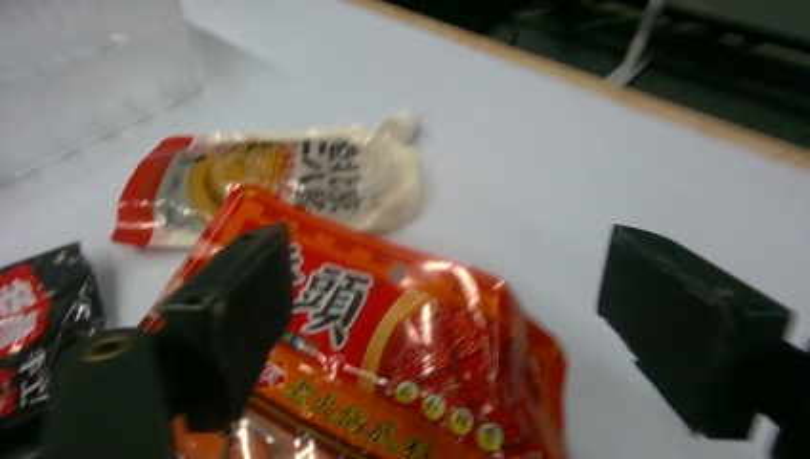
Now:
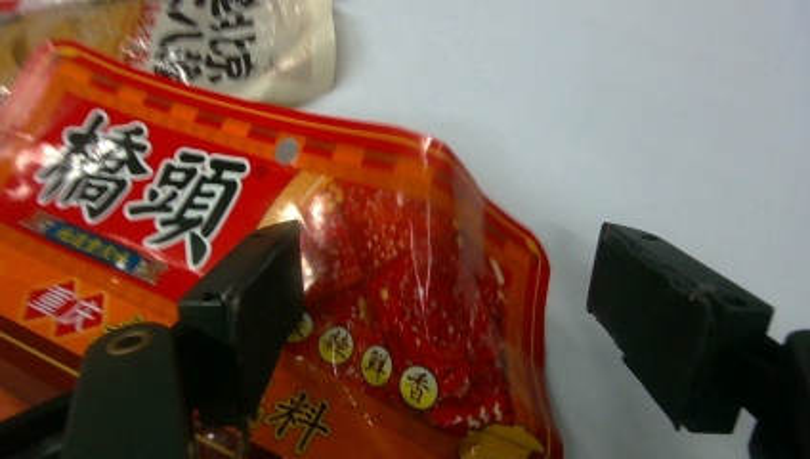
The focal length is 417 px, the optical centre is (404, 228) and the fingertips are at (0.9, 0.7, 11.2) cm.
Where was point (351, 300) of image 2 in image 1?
[444, 377]
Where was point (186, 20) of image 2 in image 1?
[313, 164]
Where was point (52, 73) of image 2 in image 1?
[240, 206]
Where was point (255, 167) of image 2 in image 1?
[376, 281]
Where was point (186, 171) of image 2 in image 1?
[329, 280]
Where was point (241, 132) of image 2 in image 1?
[366, 256]
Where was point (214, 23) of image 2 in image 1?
[332, 166]
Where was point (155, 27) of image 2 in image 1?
[294, 170]
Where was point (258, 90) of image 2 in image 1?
[368, 222]
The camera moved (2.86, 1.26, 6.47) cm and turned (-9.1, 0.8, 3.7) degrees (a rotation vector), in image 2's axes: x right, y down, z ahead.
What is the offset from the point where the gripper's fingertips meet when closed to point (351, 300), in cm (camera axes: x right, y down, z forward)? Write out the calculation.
Match in image 1: (444, 377)
Lens distortion: small
With the camera's turn undone = (444, 377) rotated by (9.1, -0.8, -3.7) degrees = (444, 303)
Disparity in x = 444 - 351 = 93 px
Pixels from centre = 444 - 404 = 40 px
Depth = (focal length * move right - pixels from centre * move ahead) / disparity = (417 * 2.86 - 40 * 6.47) / 93 = (1192.62 - 258.8) / 93 = 933.82 / 93 = 10.0 cm
Right of the camera = (x - centre x) * depth / focal length = (351 - 404) * 10.0 / 417 = -1.3 cm
Down from the camera = (y - centre y) * depth / focal length = (300 - 228) * 10.0 / 417 = 1.7 cm
From the fingertips = (right, down, depth) - fingertips = (-1.3, 1.7, 10.0) - (0.9, 0.7, 11.2) = (-2.2, 1.0, -1.2) cm
Would closing now pinch that exact spot? maybe
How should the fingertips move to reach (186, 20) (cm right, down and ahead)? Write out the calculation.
Match in image 1: (313, 164)
Lens distortion: small
With the camera's turn undone = (313, 164) rotated by (9.1, -0.8, -3.7) degrees = (297, 100)
Disparity in x = 297 - 186 = 111 px
Pixels from centre = 297 - 404 = -107 px
Depth = (focal length * move right - pixels from centre * move ahead) / disparity = (417 * 2.86 - (-107) * 6.47) / 111 = (1192.62 - (-692.29)) / 111 = 1884.91 / 111 = 17.0 cm
Right of the camera ~ -9.0 cm
Down from the camera ~ -8.7 cm
From the fingertips = (right, down, depth) - fingertips = (-9.0, -8.7, 17.0) - (0.9, 0.7, 11.2) = (-9.9, -9.4, 5.8) cm
Would closing now pinch that exact spot? no
